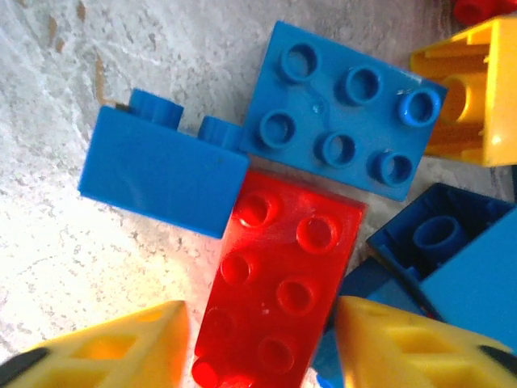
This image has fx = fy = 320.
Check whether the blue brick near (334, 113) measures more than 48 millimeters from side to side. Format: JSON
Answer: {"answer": false}
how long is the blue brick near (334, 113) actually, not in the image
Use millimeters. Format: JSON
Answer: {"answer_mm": 46}
